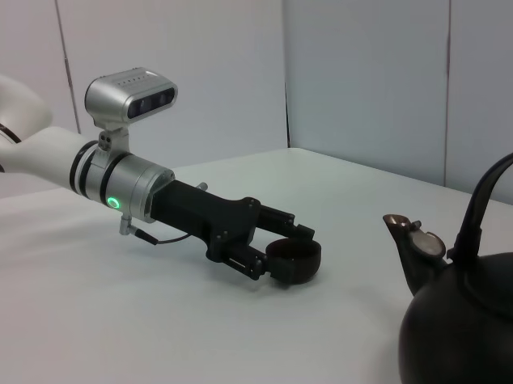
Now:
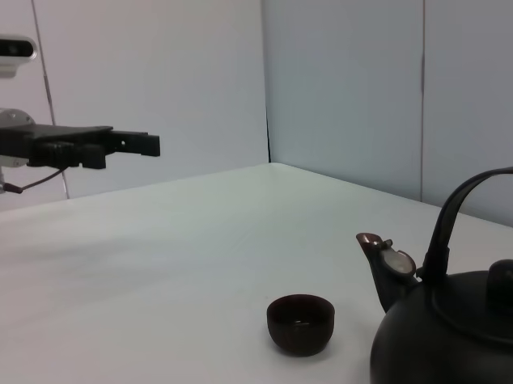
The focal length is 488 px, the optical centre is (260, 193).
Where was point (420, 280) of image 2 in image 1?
[450, 261]
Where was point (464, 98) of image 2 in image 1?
[490, 79]
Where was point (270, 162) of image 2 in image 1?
[289, 147]
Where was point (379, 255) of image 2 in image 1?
[408, 236]
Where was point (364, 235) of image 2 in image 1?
[391, 216]
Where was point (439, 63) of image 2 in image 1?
[465, 44]
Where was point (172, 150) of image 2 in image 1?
[191, 135]
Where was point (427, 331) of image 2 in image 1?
[460, 312]
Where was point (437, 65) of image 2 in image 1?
[462, 46]
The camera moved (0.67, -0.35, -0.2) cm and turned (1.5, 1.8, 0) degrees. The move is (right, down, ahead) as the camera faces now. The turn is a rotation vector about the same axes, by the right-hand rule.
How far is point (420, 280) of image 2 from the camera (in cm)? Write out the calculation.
Same point in image 1: (450, 261)
Lens distortion: small
Corrected for the turn = (450, 261) rotated by (-1.5, -1.8, 0) degrees = (433, 273)
Shift in x = 433 - 420 = 13 px
Pixels from centre = 433 - 260 = 173 px
Depth = (focal length * move right - pixels from centre * move ahead) / shift = (488 * 0.67 - 173 * (-0.2)) / 13 = (326.96 - (-34.6)) / 13 = 361.56 / 13 = 27.8 cm
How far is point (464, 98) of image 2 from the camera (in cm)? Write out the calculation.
Same point in image 1: (490, 79)
Lens distortion: small
Corrected for the turn = (490, 79) rotated by (-1.5, -1.8, 0) degrees = (470, 94)
Shift in x = 470 - 464 = 6 px, too small to triangulate
Depth by eye ~ 62.1 cm
